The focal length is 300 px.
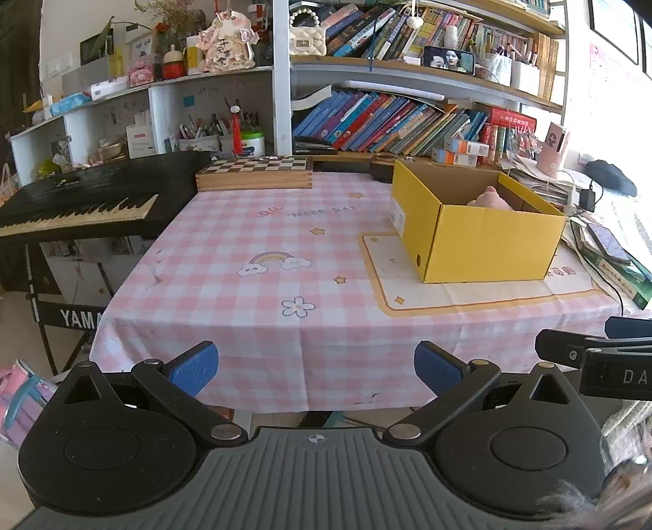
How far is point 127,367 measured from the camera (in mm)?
390

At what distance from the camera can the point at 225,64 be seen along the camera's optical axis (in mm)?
639

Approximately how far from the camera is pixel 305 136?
0.840 meters

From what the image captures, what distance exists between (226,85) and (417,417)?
1.166 metres

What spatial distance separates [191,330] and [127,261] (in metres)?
0.955

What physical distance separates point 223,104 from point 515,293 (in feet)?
3.455

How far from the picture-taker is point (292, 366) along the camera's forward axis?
1.236 feet

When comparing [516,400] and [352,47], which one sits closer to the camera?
[516,400]

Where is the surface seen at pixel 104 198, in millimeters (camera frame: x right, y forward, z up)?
(-570, 664, 197)

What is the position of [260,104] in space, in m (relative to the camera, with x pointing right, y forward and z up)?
(-0.192, 0.948, 0.583)

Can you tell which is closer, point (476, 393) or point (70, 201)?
point (476, 393)

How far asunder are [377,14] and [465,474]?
95.2cm

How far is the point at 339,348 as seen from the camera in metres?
0.356

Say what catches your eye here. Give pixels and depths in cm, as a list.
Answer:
- pink checked tablecloth (253, 285): 40.0 cm
- yellow cardboard box (481, 241): 36.5 cm
- pink plush toy (491, 198): 44.8 cm

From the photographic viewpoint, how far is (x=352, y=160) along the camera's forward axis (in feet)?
2.731

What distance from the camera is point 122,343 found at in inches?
14.40

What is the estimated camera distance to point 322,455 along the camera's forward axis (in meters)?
0.053

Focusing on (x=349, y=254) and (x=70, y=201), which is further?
(x=70, y=201)
